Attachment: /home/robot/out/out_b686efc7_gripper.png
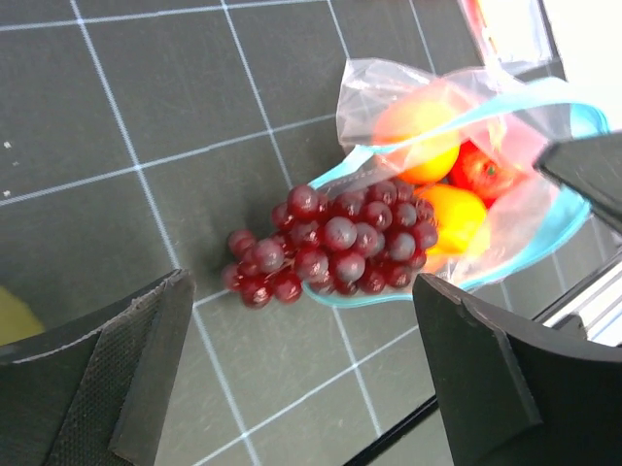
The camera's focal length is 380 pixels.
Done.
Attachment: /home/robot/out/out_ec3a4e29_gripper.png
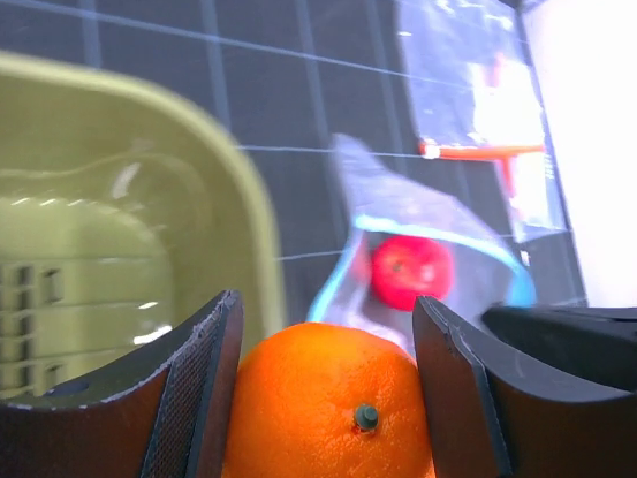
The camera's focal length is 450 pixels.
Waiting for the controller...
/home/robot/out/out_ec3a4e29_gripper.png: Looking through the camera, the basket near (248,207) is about 9.2 inches away.
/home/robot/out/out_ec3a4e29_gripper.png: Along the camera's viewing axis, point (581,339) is 8.6 inches out.
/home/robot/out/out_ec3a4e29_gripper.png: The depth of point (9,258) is 11.7 inches.
